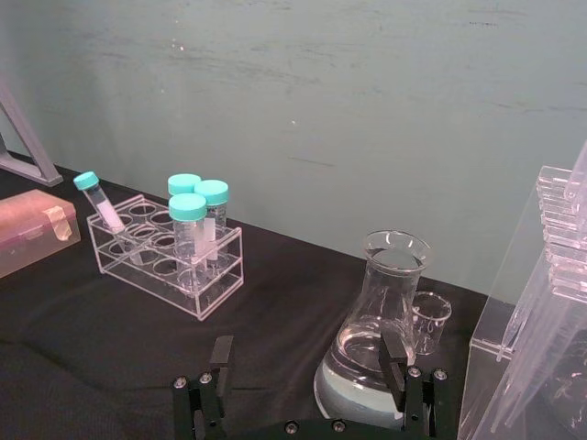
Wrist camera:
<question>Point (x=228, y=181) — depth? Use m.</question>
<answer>1.009</answer>
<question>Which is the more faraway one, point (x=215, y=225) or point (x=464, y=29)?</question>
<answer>point (x=464, y=29)</answer>
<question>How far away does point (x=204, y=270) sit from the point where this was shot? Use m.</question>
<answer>0.367</answer>
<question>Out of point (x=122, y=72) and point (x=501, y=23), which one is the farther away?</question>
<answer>point (x=122, y=72)</answer>
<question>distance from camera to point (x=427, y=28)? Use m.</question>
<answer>0.627</answer>
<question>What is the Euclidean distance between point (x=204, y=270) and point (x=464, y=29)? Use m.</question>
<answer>0.581</answer>
